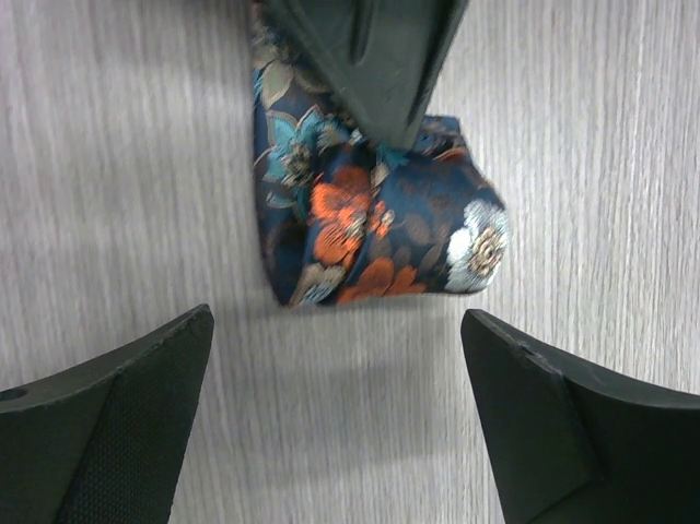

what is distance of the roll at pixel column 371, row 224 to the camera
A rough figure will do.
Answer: Roughly 119 mm
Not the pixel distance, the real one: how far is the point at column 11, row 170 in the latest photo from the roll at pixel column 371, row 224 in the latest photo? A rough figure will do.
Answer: Roughly 122 mm
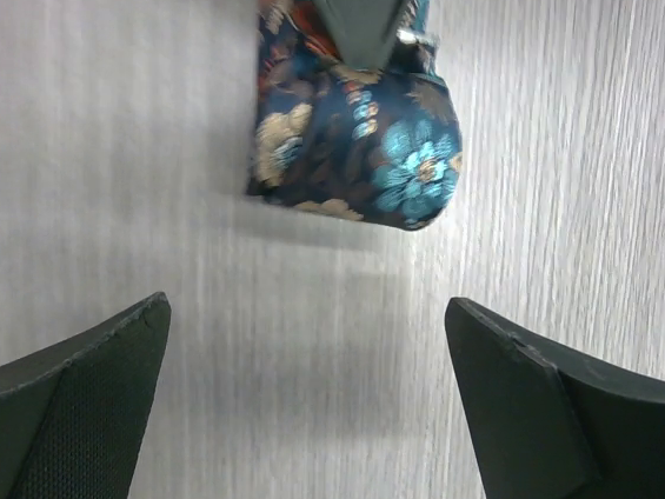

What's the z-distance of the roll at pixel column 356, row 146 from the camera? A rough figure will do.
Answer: Roughly 134 mm
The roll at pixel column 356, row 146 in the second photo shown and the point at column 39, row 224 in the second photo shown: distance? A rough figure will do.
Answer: Roughly 120 mm
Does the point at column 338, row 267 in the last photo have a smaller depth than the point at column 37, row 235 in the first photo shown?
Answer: No
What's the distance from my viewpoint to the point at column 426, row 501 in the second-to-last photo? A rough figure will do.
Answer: Roughly 175 mm
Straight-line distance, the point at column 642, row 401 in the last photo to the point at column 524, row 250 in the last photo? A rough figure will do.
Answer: Roughly 132 mm
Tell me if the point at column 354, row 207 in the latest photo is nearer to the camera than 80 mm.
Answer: No
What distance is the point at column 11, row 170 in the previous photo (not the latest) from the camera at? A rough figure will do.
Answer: Roughly 141 mm
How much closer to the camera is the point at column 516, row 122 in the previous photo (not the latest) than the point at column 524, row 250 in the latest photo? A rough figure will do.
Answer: 31 mm
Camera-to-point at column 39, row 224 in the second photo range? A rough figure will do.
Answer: Roughly 165 mm
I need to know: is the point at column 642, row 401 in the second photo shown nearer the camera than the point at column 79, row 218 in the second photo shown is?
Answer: Yes
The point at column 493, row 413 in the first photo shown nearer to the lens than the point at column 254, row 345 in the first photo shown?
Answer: Yes
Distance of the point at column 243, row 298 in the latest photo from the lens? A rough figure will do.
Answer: Roughly 177 mm
